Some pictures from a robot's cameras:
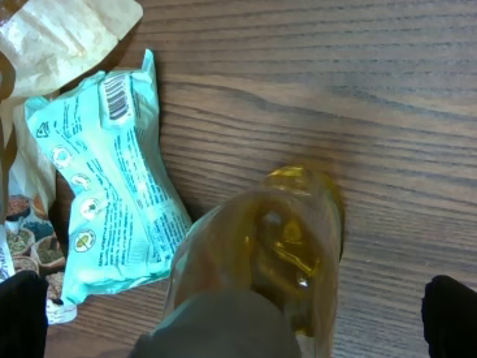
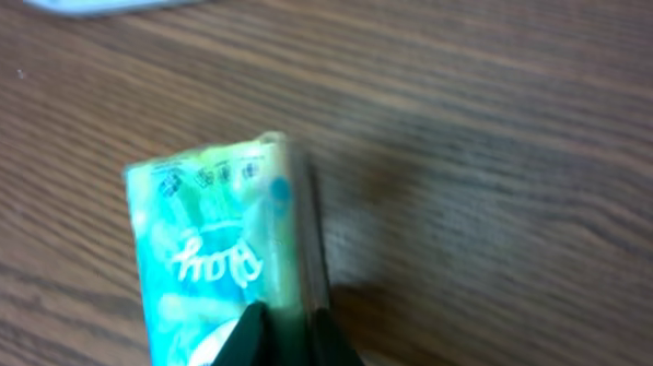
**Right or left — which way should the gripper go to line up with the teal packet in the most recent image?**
left

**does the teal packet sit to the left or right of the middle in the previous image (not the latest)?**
left

